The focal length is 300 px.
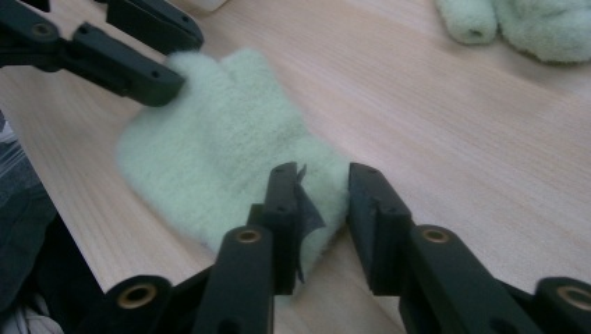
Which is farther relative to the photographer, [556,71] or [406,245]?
[556,71]

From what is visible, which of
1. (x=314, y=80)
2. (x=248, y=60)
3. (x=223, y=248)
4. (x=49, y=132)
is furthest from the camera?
(x=49, y=132)

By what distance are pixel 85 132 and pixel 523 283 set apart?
0.22 metres

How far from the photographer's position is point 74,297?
0.716ft

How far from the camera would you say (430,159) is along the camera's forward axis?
0.12 meters

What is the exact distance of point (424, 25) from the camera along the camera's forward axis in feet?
0.51

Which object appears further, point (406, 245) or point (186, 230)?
point (186, 230)

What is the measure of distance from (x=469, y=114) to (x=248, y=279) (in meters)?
0.12

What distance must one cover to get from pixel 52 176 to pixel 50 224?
11.2cm

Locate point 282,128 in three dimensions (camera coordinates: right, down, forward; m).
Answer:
(-0.004, -0.013, 0.101)

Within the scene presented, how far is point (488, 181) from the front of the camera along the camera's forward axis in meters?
0.12

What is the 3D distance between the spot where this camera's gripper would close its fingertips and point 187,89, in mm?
63

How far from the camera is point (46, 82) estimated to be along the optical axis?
0.20 meters

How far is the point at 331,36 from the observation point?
0.17m

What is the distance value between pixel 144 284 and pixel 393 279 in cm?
5.4

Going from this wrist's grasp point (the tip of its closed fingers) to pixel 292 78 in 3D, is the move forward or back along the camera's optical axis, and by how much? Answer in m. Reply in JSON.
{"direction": "forward", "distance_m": 0.046}

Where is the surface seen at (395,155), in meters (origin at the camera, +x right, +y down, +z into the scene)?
(0.042, -0.005, 0.128)

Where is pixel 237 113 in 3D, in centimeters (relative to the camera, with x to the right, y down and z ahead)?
(-2.0, -1.9, 10.6)

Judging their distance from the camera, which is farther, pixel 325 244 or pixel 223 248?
pixel 325 244

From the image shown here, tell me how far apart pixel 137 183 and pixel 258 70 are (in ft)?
0.21

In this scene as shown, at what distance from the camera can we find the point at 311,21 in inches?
6.88

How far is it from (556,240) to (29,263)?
1.052 ft

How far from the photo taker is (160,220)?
0.14 meters

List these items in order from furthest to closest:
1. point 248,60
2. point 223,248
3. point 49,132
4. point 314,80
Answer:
1. point 49,132
2. point 314,80
3. point 248,60
4. point 223,248

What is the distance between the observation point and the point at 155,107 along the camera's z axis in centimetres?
12.7

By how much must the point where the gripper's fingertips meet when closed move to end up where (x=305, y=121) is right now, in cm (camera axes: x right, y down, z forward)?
(-0.4, -2.8, 3.3)

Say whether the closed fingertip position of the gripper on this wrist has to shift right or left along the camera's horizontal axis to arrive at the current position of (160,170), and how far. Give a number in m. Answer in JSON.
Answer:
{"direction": "left", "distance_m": 0.056}
